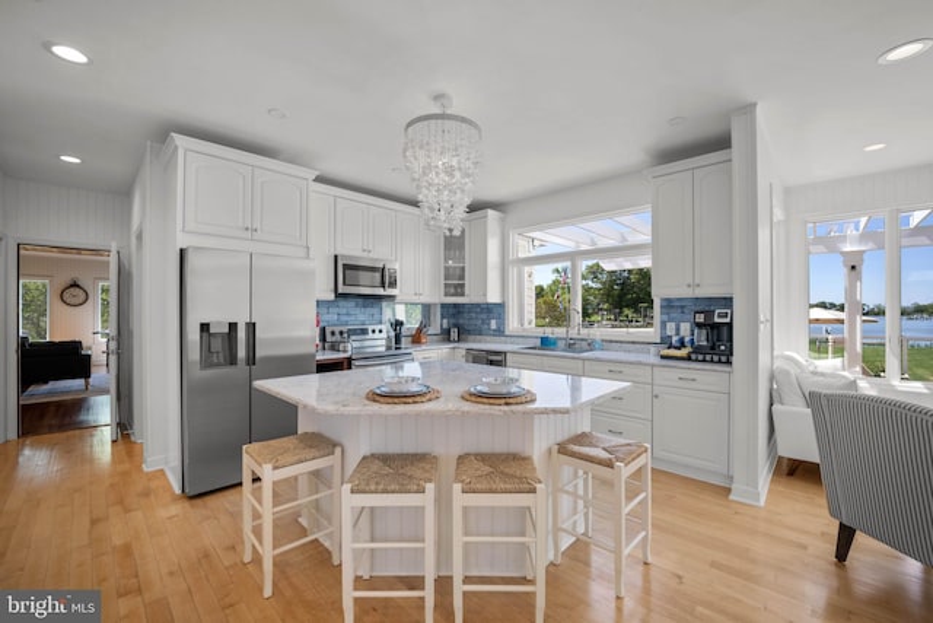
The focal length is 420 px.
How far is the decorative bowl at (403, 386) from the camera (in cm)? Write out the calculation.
Endpoints: (380, 387), (426, 387)
Actual size ≈ 21.9 cm
Size in pixels = 426 − 380 = 46 px
Depth = focal length × actual size / size in pixels = 420 × 21.9 / 46 = 200.0 cm
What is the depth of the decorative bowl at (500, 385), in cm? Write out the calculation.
Endpoints: (482, 385), (518, 385)
Actual size ≈ 17.2 cm
Size in pixels = 518 − 482 = 36 px
Depth = focal length × actual size / size in pixels = 420 × 17.2 / 36 = 200.7 cm
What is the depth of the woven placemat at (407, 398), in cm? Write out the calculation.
Endpoints: (365, 398), (440, 396)
Actual size ≈ 33.4 cm
Size in pixels = √((440 − 365)² + (398 − 396)²) = 75 px
Depth = focal length × actual size / size in pixels = 420 × 33.4 / 75 = 187.0 cm
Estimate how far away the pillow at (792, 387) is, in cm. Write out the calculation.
Endpoints: (778, 361), (795, 407)
Actual size ≈ 37.2 cm
Size in pixels = √((795 − 778)² + (407 − 361)²) = 49 px
Depth = focal length × actual size / size in pixels = 420 × 37.2 / 49 = 318.9 cm
